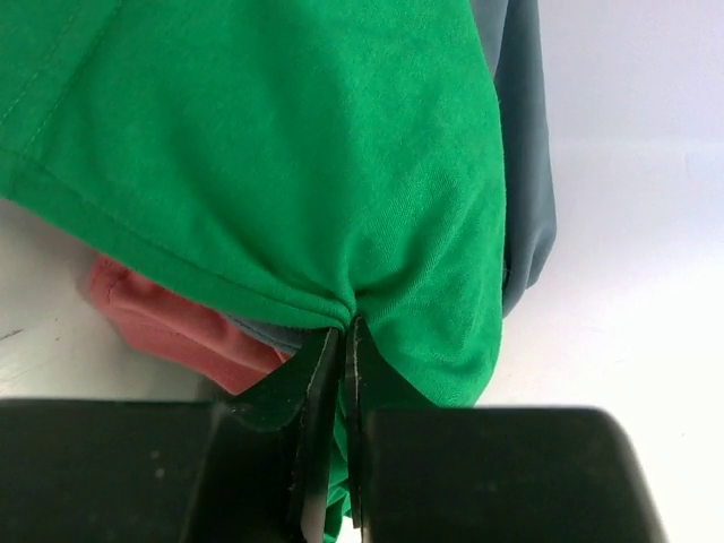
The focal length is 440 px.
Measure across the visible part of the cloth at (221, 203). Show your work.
Actual size ≈ 14.2 cm
Endpoints: (18, 203), (505, 203)
Size in the image = 505 - 18 = 487 px
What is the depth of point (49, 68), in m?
0.098
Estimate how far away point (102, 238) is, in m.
0.111
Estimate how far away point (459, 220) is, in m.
0.136
